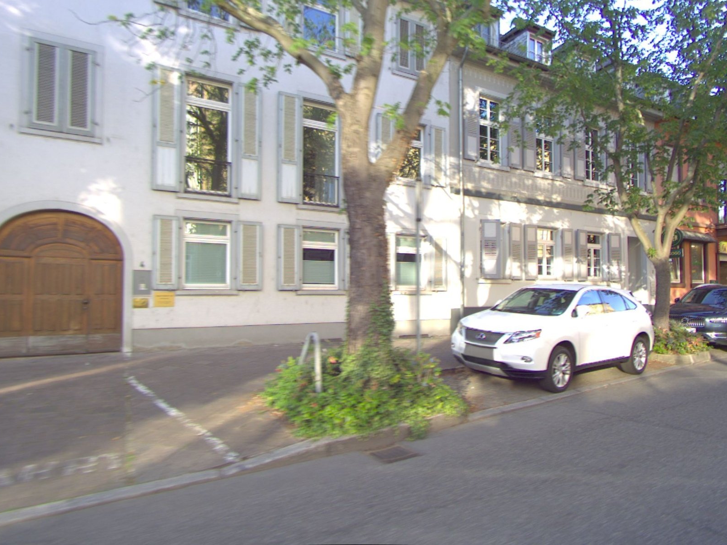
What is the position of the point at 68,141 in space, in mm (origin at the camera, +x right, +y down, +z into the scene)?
(-5833, -2499, 8856)

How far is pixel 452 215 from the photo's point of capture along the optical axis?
13529mm

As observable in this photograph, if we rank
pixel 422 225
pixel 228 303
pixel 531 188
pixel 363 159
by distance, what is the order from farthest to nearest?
1. pixel 531 188
2. pixel 422 225
3. pixel 228 303
4. pixel 363 159

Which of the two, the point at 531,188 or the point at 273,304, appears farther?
the point at 531,188

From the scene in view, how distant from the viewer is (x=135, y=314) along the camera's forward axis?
9.32m

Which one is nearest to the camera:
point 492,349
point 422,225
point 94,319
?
point 492,349

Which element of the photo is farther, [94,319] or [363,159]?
[94,319]

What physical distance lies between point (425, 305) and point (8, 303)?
31.7ft

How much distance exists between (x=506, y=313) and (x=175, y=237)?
6987mm

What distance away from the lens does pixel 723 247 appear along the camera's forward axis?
21108 millimetres

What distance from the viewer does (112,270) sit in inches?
365

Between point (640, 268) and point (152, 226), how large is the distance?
18.1 m

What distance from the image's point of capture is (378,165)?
5.63 m

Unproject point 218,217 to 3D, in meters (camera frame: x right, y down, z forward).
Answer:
(-3.35, -1.22, 10.36)

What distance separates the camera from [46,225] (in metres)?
8.75

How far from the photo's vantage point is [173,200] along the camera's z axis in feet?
31.9

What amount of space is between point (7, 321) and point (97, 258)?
1881mm

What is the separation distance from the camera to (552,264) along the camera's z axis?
15832mm

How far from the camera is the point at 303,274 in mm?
11406

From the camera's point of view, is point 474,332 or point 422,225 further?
point 422,225

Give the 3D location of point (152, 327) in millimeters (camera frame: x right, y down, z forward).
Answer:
(-4489, 1119, 9511)

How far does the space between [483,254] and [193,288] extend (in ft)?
28.1

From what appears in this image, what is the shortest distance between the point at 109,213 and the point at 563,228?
13983 mm
